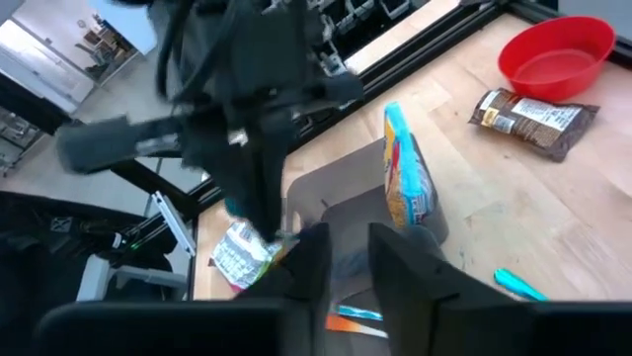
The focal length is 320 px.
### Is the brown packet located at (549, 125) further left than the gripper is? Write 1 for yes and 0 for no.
0

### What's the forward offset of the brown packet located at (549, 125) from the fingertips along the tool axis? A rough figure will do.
11 inches

